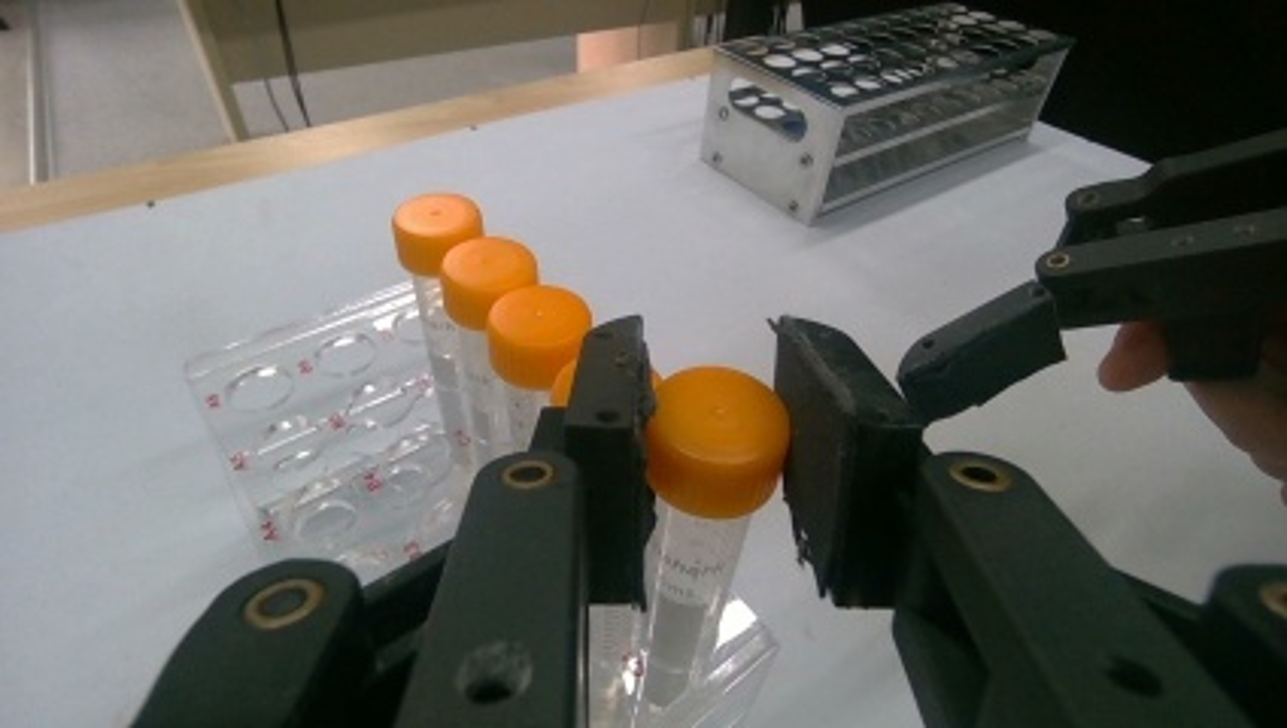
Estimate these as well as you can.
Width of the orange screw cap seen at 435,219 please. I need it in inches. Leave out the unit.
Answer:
0.7
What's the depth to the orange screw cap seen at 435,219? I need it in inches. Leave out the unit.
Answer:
6.0
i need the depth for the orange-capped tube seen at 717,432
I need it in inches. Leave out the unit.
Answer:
3.7
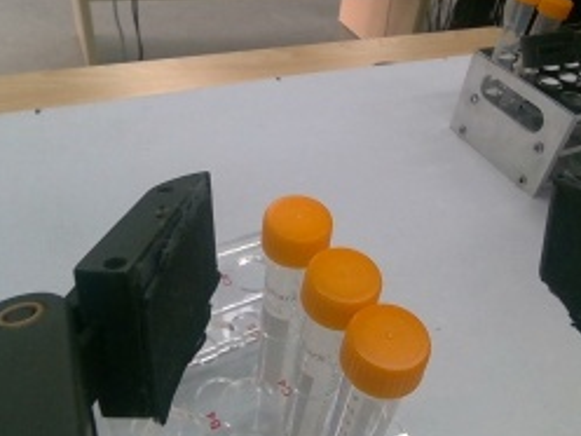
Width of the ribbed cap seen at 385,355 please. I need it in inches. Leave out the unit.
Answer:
0.7
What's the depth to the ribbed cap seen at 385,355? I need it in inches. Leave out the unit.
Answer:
4.7
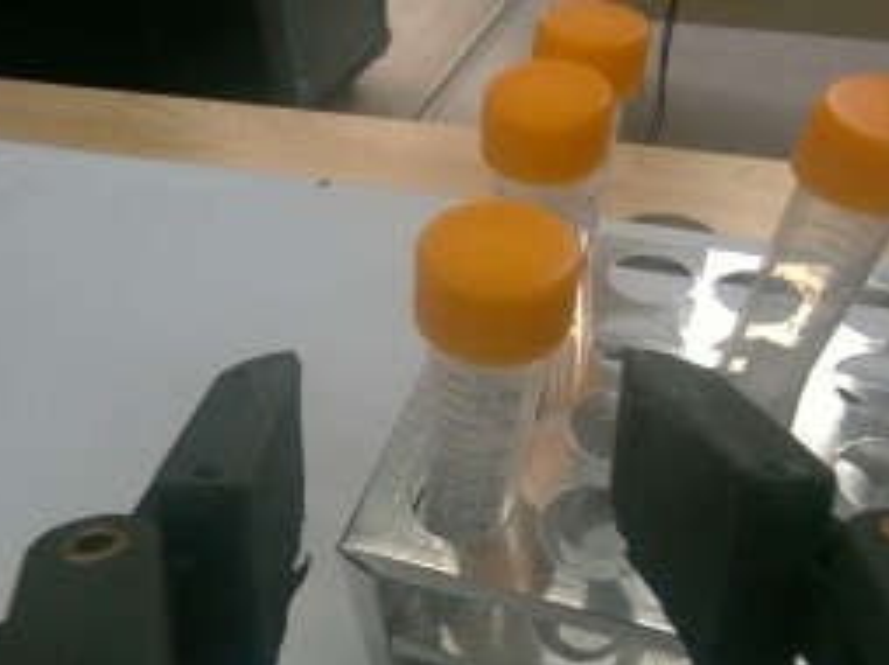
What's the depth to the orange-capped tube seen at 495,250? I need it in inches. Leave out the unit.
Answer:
3.6
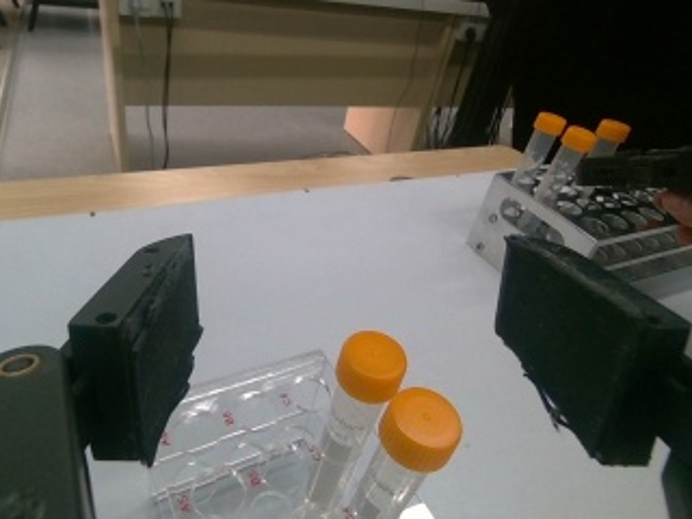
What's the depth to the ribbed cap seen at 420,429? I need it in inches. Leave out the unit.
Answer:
4.9
